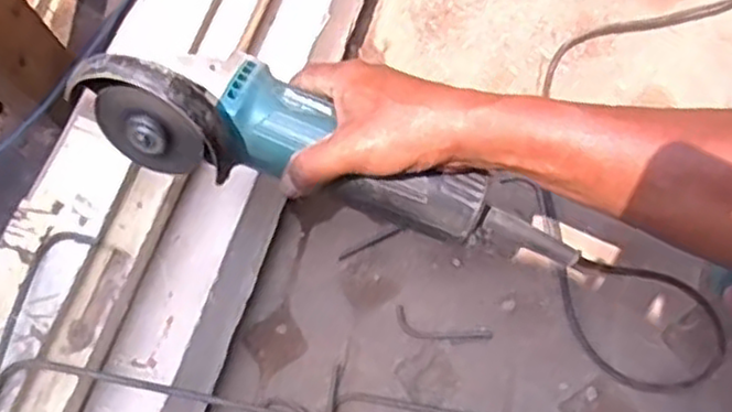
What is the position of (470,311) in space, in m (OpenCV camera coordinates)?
(0.097, 0.098, 0.727)

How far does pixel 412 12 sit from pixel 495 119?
43.5 centimetres

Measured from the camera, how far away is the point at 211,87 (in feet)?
1.646

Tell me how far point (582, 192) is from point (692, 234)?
0.209ft

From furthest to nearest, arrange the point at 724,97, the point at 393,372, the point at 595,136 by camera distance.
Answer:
the point at 724,97 > the point at 393,372 > the point at 595,136

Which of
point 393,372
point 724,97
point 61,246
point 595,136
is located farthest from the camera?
point 724,97

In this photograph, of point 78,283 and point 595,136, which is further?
point 78,283

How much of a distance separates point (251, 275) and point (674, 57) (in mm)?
481

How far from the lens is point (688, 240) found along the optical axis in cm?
43.1

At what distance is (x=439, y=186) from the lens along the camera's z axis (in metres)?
0.505

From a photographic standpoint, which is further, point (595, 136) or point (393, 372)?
point (393, 372)

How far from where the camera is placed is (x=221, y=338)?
681 mm

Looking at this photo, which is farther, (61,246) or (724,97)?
(724,97)

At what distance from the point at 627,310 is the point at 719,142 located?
13.18 inches

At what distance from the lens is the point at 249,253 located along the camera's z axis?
70.7 centimetres

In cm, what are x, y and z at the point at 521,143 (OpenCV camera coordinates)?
(9.0, -3.6, 44.8)

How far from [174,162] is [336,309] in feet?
0.870

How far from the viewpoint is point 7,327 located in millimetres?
610

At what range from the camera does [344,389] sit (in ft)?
2.311

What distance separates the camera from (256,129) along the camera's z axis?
507mm

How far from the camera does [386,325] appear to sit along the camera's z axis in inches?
28.66

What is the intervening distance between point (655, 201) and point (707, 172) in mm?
32

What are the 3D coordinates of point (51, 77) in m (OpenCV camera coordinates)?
(-0.295, -0.120, 0.730)
